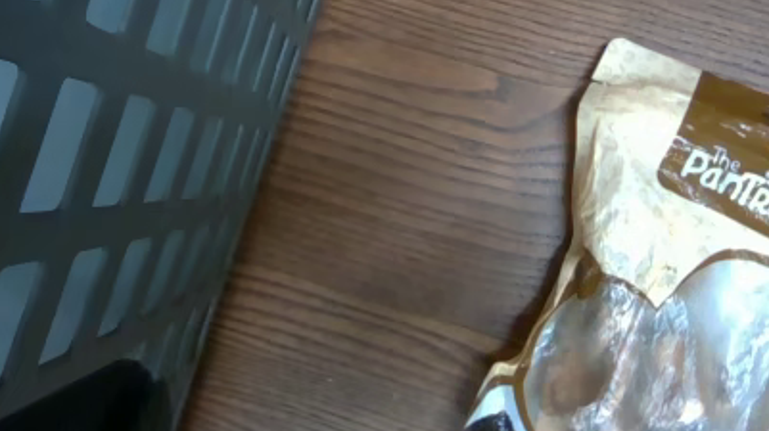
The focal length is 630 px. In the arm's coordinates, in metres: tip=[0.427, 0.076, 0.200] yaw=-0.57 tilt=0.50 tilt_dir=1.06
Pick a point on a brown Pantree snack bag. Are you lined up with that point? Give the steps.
Brown Pantree snack bag: pixel (764, 207)
Where the gripper would land: (467, 267)
Error right in the picture ≈ 0.125 m
Error up in the picture ≈ 0.030 m
Picture right, in the arm's axes = (cos(yaw), sin(yaw)) = (cos(-0.57), sin(-0.57)) = (0.842, -0.540)
Picture up, in the arm's axes = (-sin(yaw), cos(yaw)) = (0.540, 0.842)
Move = error right × picture right + error up × picture up = 0.125 × (0.842, -0.540) + 0.030 × (0.540, 0.842) = (0.121, -0.042) m
New position = tip + move = (0.427, 0.076) + (0.121, -0.042) = (0.548, 0.034) m
Distance to move = √(0.121² + (-0.042)²) = 0.128 m
Lined up (within 0.02 m)? 0.128 ≥ 0.02, so no
